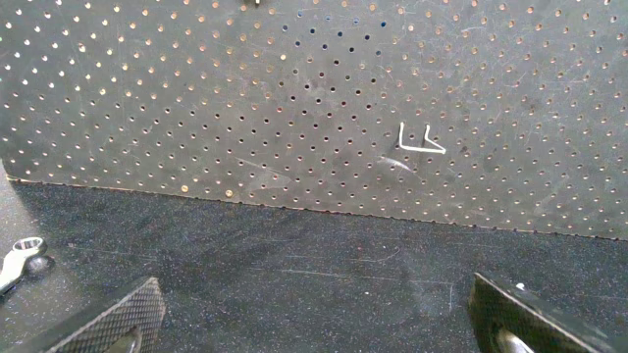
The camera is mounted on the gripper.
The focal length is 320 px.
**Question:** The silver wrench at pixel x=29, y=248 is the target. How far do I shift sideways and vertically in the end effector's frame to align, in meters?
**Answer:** Left by 0.261 meters and down by 0.111 meters.

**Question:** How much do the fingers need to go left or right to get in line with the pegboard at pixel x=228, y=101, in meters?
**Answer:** Left by 0.101 meters.

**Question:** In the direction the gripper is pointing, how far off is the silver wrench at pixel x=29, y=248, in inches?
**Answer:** Approx. 5.5 inches.

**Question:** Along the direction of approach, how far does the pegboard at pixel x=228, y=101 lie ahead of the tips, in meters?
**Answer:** Approx. 0.260 meters.

